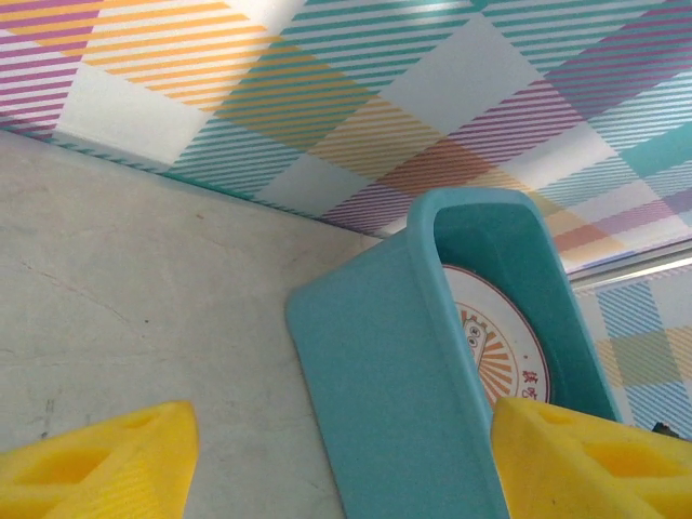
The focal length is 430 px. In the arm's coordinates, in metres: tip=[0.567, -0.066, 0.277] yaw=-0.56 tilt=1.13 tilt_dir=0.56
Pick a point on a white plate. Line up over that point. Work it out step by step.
White plate: at (503, 343)
Going straight down, the gripper lands at: (65, 465)
Gap right in the picture: about 0.317 m
Gap up in the picture: about 0.110 m
Picture right, in the arm's axes = (cos(yaw), sin(yaw)) = (cos(-0.56), sin(-0.56)) = (0.847, -0.531)
Picture up, in the arm's axes = (-sin(yaw), cos(yaw)) = (0.531, 0.847)
Move = gap right * picture right + gap up * picture up = 0.317 * (0.847, -0.531) + 0.110 * (0.531, 0.847) = (0.327, -0.075) m
Goal = tip + move = (0.567, -0.066) + (0.327, -0.075) = (0.894, -0.141) m
Length of the move = sqrt(0.327^2 + (-0.075)^2) = 0.335 m
Lined up already (within 0.02 m)? 0.335 >= 0.02, so no
